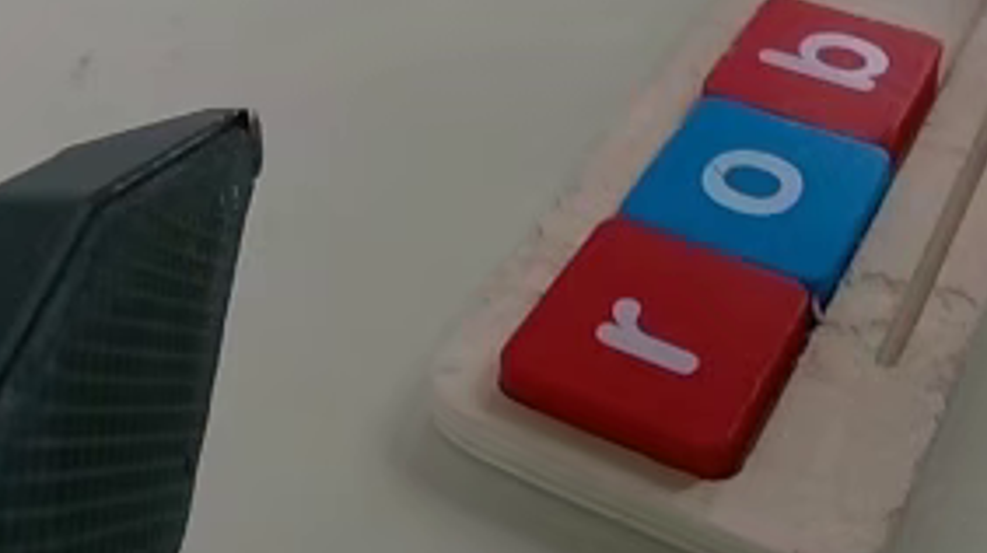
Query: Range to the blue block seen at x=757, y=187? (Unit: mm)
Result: Roughly 205 millimeters.
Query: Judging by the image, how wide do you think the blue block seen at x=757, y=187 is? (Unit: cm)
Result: Roughly 3.3 centimeters.
